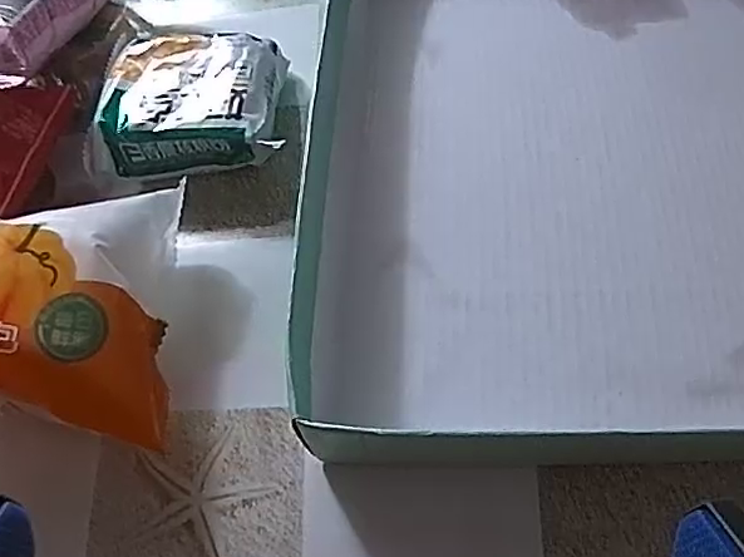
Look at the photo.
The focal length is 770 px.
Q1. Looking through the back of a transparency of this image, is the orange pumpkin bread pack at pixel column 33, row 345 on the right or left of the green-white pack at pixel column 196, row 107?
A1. Right.

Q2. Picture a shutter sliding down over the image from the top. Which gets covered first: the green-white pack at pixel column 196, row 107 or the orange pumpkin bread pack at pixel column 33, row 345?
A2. The green-white pack.

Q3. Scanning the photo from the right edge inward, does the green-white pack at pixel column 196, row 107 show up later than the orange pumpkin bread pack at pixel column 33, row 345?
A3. No.

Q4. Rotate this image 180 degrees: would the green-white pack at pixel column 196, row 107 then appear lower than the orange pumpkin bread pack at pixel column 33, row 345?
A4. Yes.

